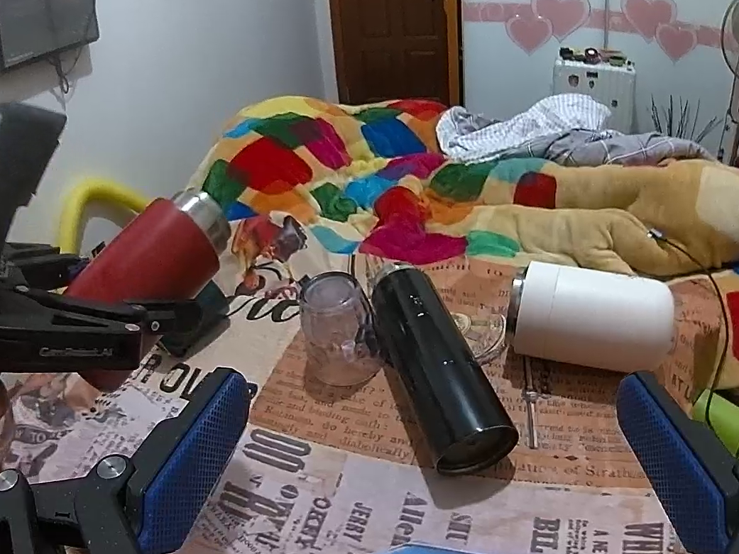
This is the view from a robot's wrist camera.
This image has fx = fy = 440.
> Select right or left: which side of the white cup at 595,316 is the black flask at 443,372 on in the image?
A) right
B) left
B)
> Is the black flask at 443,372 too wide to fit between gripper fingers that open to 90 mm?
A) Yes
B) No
B)
